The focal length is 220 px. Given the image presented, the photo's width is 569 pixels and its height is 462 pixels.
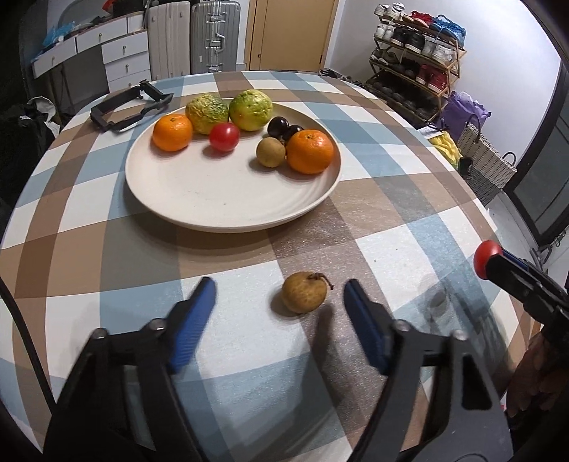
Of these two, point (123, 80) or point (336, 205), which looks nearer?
point (336, 205)

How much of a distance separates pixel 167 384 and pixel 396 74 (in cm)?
175.3

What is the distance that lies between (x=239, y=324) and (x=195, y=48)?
1.699 m

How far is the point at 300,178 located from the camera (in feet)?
0.631

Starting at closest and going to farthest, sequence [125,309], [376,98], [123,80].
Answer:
[125,309] → [376,98] → [123,80]

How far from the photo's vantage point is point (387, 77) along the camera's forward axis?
129.8cm

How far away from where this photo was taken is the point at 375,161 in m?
0.239

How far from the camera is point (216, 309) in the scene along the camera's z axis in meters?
0.120

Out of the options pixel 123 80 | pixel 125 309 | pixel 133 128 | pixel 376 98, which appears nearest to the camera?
pixel 125 309

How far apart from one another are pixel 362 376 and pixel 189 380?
10.1 cm

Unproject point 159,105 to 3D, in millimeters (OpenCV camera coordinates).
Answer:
(-166, -163, 240)

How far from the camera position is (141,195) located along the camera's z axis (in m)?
0.133

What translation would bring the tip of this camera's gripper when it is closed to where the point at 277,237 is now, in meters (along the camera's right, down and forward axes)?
(0.000, -0.024, 0.026)

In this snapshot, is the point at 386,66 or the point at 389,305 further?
the point at 386,66

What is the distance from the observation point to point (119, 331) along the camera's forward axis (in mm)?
98

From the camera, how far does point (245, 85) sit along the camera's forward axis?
34.5 centimetres

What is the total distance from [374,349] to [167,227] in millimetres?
151

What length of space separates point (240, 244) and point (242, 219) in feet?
0.062

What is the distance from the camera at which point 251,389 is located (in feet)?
0.307

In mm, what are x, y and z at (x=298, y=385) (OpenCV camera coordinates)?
(11, 92, 97)

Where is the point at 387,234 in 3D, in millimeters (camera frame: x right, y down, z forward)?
(95, 10, 173)

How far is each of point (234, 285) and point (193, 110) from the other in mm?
173

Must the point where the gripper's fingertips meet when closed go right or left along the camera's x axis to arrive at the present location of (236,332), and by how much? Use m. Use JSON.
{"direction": "left", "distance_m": 0.024}

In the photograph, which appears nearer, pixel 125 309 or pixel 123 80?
pixel 125 309

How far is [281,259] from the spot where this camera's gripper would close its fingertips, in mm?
19

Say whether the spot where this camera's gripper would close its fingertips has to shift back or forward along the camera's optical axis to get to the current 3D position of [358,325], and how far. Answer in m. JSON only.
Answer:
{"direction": "back", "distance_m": 0.044}

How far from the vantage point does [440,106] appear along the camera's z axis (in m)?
0.988
